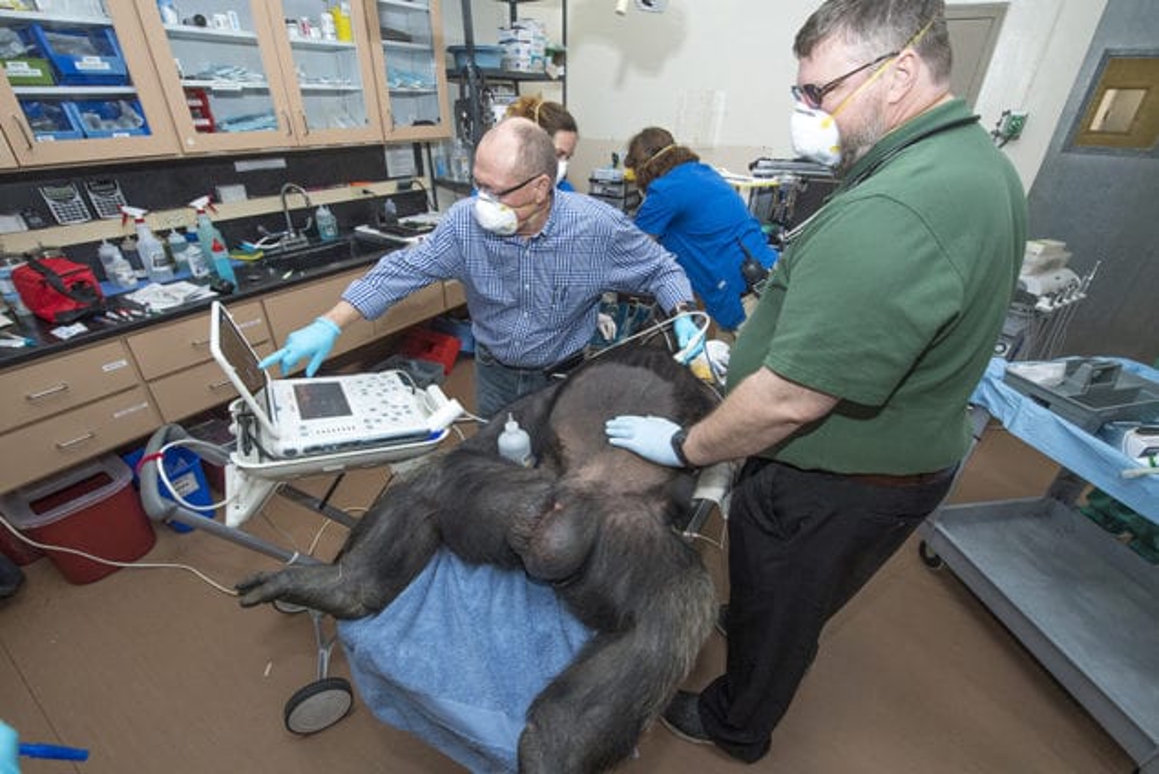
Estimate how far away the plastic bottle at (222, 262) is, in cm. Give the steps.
Edge pixels: (216, 237), (233, 288)
Physical size: about 25.1 cm
Size in the image = sqrt((233 - 216)^2 + (288 - 237)^2) = 54 px
Focal length: about 520 px
Depth = focal length * physical size / size in the image = 520 * 25.1 / 54 = 241.7 cm
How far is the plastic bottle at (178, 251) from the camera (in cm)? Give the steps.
Edge pixels: (175, 228), (181, 272)
Physical size: about 21.5 cm
Size in the image = sqrt((181 - 175)^2 + (272 - 228)^2) = 44 px
Depth = focal length * physical size / size in the image = 520 * 21.5 / 44 = 254.1 cm
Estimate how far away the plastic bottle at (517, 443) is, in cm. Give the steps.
Edge pixels: (510, 415), (511, 461)
Physical size: about 11.9 cm
Size in the image = sqrt((511 - 510)^2 + (461 - 415)^2) = 46 px
Depth = focal length * physical size / size in the image = 520 * 11.9 / 46 = 134.5 cm
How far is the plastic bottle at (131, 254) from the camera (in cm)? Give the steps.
Edge pixels: (125, 237), (138, 277)
Physical size: about 19.9 cm
Size in the image = sqrt((138 - 125)^2 + (277 - 237)^2) = 42 px
Depth = focal length * physical size / size in the image = 520 * 19.9 / 42 = 246.4 cm
